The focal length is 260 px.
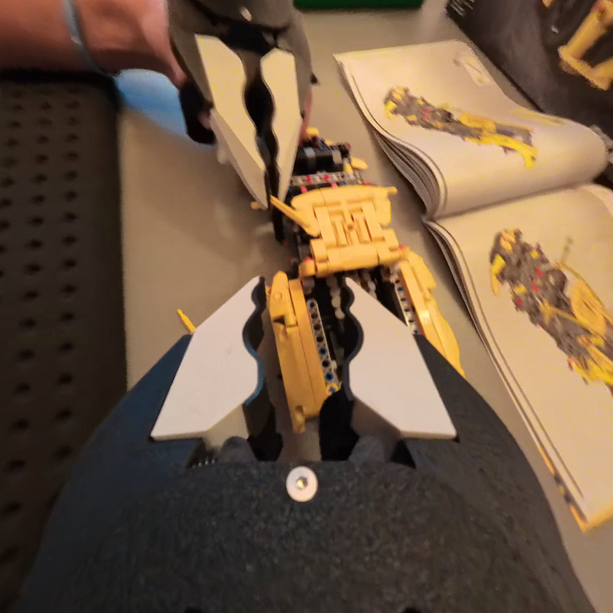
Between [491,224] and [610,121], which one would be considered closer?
[491,224]

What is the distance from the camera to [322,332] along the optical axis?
16.9 cm

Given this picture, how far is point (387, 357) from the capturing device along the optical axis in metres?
0.083

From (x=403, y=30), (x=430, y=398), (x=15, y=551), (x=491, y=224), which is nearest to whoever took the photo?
(x=430, y=398)

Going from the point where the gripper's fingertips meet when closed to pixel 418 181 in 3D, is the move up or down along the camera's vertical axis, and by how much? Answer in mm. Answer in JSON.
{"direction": "up", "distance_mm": 105}

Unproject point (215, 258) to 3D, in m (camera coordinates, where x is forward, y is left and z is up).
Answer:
(0.225, 0.079, 0.042)

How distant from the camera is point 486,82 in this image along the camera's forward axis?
1.081ft

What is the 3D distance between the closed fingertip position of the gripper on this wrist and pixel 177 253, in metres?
0.136

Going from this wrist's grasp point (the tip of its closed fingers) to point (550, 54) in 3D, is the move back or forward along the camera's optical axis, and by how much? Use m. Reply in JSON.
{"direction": "forward", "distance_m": 0.142}

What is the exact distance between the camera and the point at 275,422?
0.188 m

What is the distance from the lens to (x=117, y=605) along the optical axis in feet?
0.121

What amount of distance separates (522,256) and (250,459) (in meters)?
0.283

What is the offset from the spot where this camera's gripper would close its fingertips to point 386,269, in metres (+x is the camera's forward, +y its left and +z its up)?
(0.032, -0.058, 0.012)

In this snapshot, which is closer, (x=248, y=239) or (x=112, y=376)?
(x=112, y=376)

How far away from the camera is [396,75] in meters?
0.320

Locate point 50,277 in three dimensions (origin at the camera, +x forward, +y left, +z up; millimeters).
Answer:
(186, 185, 21)

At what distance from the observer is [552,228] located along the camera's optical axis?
24.1 centimetres

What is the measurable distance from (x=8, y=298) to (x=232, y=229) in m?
0.164

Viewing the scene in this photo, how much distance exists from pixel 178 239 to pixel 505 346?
0.299 meters

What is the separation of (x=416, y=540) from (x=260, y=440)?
159 mm

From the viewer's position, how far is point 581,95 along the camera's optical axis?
285mm

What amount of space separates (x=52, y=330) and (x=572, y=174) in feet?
1.527

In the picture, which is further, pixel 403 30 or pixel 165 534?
pixel 403 30

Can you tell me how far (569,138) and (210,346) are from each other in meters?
0.379

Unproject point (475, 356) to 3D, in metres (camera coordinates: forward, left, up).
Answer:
(0.216, -0.142, -0.042)

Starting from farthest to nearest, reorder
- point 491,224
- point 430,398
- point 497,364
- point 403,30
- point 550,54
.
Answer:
1. point 403,30
2. point 550,54
3. point 491,224
4. point 497,364
5. point 430,398

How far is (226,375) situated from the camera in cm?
7.7
